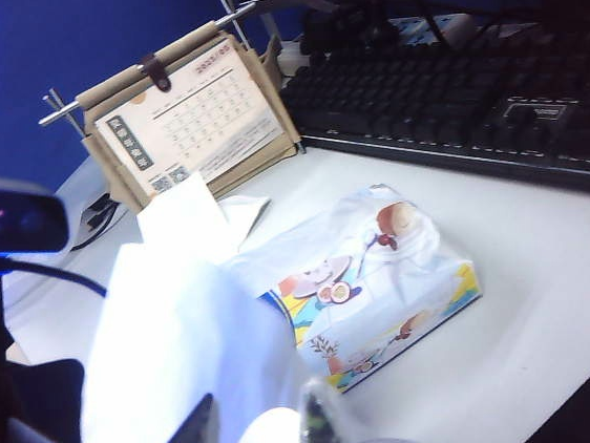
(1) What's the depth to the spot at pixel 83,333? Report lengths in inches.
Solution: It's about 17.7 inches away.
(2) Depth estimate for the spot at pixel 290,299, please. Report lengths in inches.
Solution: Close to 11.0 inches.
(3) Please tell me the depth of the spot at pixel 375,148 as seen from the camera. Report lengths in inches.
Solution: Estimated at 17.4 inches.
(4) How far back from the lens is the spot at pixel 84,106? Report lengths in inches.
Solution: Depth: 19.0 inches.
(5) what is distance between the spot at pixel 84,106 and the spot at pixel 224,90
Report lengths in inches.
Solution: It's about 5.5 inches.
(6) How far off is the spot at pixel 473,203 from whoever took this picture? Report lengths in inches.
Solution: Roughly 14.3 inches.
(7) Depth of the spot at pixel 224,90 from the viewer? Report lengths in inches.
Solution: Close to 19.6 inches.
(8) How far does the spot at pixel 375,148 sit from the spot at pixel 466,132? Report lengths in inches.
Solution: 3.6 inches or so.
